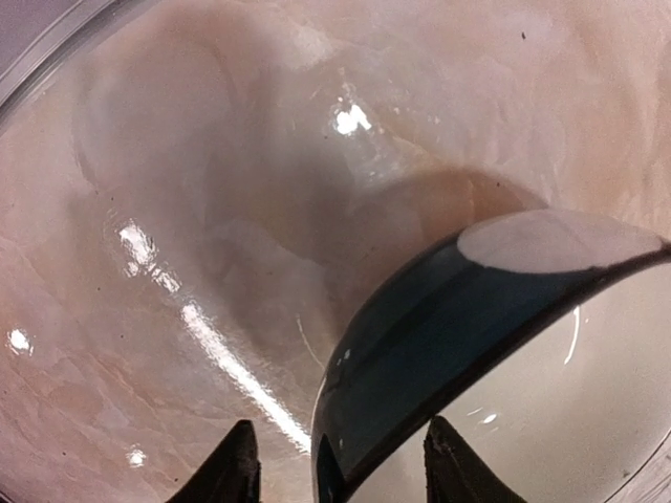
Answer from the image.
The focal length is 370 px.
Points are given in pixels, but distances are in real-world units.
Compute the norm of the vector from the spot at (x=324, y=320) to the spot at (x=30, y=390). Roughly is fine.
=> 124 mm.
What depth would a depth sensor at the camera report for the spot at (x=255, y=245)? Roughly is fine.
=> 99 mm.
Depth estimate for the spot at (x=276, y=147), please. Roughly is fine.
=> 90 mm.
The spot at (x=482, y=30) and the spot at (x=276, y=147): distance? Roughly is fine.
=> 66 mm.
